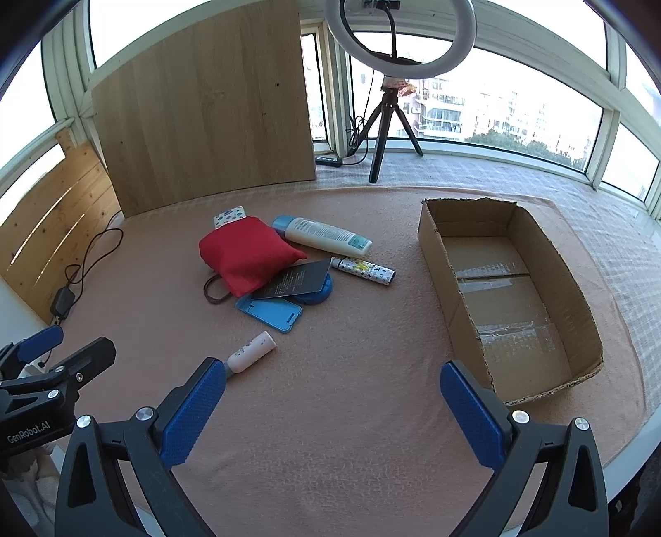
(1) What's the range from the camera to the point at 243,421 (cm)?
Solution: 21.4 centimeters
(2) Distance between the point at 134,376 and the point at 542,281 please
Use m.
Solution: 0.557 meters
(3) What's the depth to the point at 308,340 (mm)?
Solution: 267 millimeters
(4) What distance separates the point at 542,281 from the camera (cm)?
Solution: 25.6 centimeters
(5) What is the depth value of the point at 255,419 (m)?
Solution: 0.216 meters
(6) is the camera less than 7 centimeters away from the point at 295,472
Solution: Nope
